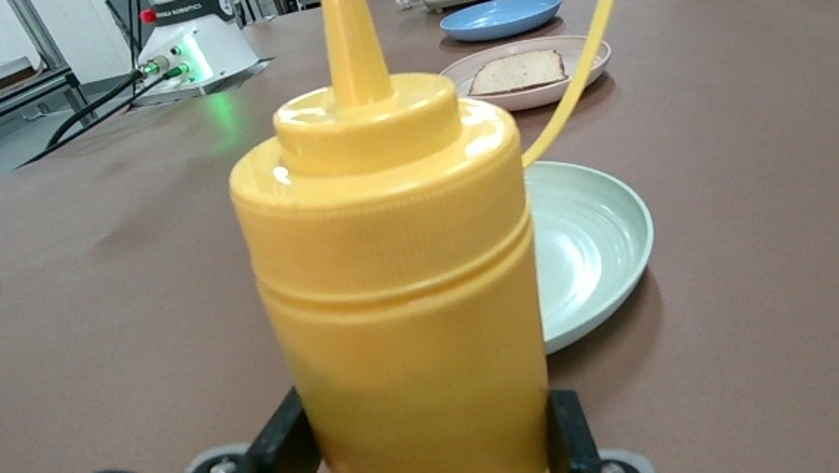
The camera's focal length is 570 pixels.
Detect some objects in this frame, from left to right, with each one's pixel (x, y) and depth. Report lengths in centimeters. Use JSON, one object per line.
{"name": "bread slice", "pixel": [533, 68], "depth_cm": 64.5}
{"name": "light green plate", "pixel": [594, 234], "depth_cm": 35.3}

